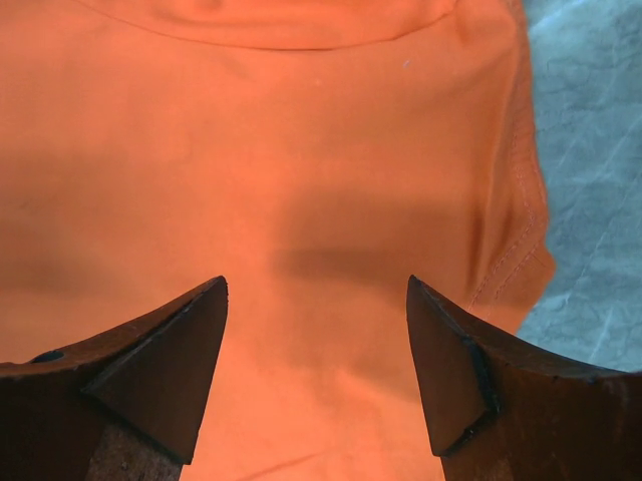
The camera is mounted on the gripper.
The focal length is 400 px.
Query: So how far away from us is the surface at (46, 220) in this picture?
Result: 192 millimeters
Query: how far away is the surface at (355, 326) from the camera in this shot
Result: 193 millimeters
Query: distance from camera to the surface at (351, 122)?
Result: 165 millimeters
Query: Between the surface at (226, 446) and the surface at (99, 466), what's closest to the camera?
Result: the surface at (99, 466)
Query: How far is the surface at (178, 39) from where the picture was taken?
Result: 162 millimeters
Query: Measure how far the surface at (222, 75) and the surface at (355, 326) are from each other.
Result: 128 millimeters
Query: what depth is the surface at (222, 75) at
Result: 164 millimeters
